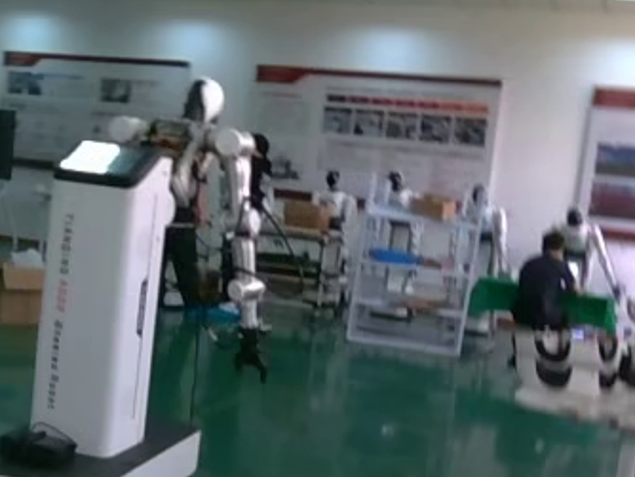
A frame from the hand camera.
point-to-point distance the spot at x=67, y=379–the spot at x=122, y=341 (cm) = 20
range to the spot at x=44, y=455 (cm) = 213
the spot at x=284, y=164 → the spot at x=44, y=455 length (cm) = 405
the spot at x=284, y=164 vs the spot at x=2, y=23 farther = spot at x=2, y=23
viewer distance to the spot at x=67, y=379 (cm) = 223
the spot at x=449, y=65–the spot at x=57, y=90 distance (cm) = 318
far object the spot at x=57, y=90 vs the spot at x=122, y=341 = spot at x=57, y=90
